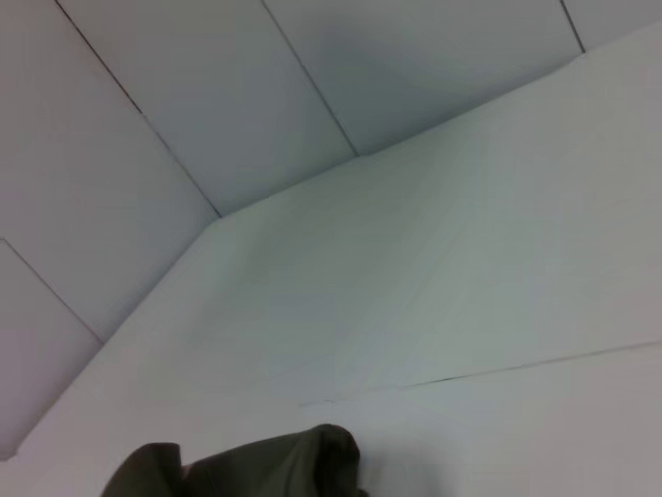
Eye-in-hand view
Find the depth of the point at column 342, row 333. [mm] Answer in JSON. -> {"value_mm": 624}
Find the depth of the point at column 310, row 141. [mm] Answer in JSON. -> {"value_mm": 1122}
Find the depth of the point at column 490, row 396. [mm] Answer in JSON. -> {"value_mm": 436}
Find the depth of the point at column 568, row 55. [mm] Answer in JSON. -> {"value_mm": 877}
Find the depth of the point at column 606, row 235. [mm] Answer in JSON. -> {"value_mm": 513}
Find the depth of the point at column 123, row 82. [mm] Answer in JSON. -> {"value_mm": 1206}
